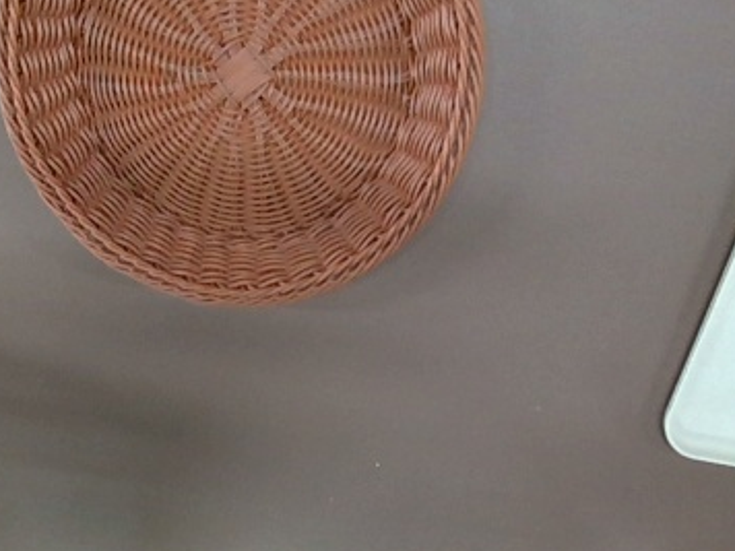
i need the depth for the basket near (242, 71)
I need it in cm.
Roughly 53.4cm from the viewpoint.
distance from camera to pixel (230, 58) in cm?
About 53.2cm.
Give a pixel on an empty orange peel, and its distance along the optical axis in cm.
No empty orange peel in view, so I can't say.
